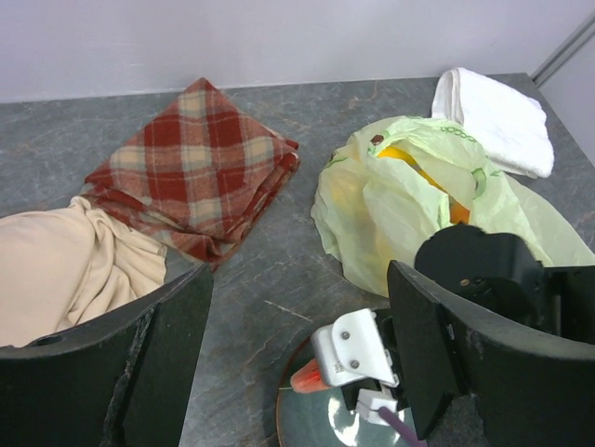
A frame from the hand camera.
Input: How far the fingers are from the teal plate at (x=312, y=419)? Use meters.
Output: roughly 0.340 meters
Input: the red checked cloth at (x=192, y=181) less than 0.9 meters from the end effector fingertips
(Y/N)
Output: Y
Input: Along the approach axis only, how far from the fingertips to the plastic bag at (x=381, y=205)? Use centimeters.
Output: roughly 19.0 centimeters
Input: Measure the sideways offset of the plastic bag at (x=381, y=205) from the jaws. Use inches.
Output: right: 3.5 inches
